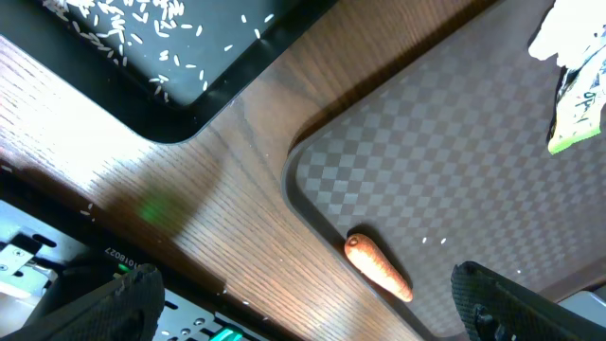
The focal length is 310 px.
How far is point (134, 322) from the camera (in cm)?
8.6
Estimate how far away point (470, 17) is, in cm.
21.9
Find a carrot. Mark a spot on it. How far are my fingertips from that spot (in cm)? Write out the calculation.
Where the fingertips would meet: at (301, 280), depth ≈ 9.5 cm
Carrot: at (365, 255), depth ≈ 28.6 cm
Forward = object depth - fingertip depth = 28.6 - 9.5 = 19.1 cm
Right of the fingertips ≈ 5.7 cm
Down from the fingertips ≈ 4.4 cm
Straight-line distance = √(forward² + right² + down²) = √(19.1² + 5.7² + 4.4²) = 20.4 cm
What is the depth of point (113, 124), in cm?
21.4
